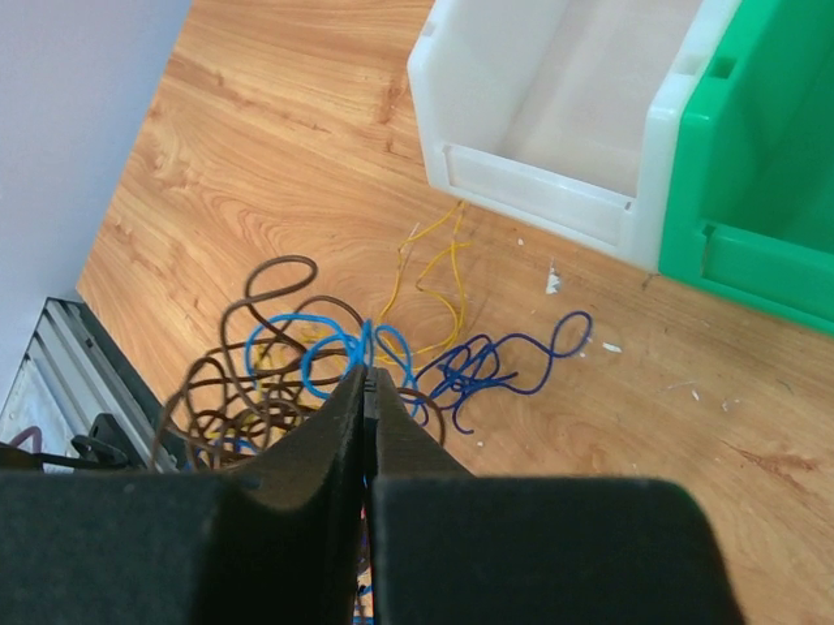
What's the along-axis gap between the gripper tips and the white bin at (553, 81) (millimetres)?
192

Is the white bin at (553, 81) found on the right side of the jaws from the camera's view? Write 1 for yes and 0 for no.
1

